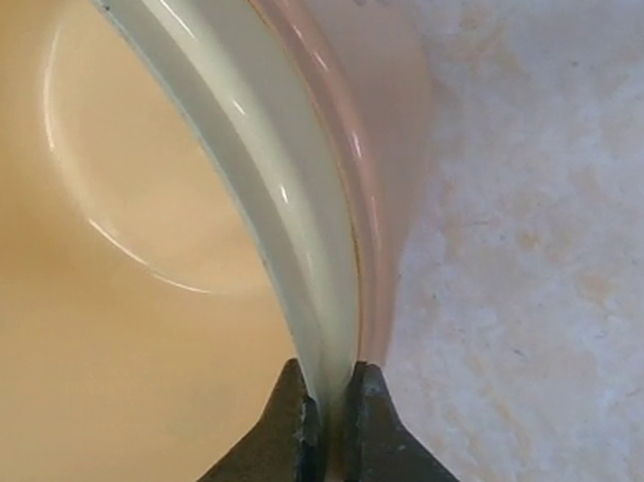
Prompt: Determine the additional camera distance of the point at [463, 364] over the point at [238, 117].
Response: I'd say 361 mm.

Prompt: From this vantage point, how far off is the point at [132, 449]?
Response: It's roughly 233 mm from the lens.

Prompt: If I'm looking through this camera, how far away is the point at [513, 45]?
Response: The point at [513, 45] sits about 428 mm away.

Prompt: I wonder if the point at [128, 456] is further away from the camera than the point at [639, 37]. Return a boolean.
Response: False

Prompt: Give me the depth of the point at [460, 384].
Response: About 470 mm from the camera.

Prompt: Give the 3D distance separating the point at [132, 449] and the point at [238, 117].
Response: The distance is about 162 mm.

